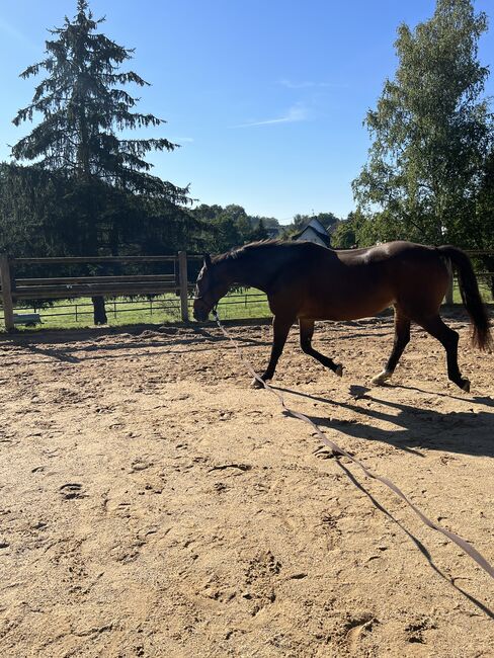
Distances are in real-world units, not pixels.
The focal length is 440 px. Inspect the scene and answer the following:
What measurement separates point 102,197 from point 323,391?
41.8 feet

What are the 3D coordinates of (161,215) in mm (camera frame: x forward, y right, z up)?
(16234, -3166, 4215)

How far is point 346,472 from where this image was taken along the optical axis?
3.06 meters

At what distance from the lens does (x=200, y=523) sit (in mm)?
2494

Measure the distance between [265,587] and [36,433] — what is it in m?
2.79

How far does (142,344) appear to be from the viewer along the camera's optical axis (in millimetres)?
8172

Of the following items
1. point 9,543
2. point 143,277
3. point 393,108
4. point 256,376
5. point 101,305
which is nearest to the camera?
point 9,543

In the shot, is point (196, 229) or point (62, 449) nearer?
point (62, 449)

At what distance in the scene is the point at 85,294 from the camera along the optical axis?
33.4 feet

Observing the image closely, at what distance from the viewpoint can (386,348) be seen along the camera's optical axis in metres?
7.17

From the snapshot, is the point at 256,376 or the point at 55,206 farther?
the point at 55,206

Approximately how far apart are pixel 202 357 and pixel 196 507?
430 centimetres

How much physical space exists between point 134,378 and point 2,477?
2698 mm

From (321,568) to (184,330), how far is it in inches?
302

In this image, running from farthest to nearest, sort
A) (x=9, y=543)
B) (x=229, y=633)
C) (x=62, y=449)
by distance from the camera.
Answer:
(x=62, y=449) → (x=9, y=543) → (x=229, y=633)

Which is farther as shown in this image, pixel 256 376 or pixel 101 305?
pixel 101 305

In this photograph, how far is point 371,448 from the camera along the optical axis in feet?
11.3

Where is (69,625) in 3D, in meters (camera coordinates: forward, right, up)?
(1.80, -0.73, -1.22)

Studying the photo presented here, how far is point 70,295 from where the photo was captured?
10211mm

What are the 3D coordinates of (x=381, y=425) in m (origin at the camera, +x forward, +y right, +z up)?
(3.98, 1.22, -0.88)

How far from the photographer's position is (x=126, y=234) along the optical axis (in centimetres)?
1598

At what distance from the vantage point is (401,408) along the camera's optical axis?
174 inches

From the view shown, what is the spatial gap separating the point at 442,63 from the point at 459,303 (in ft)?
46.5
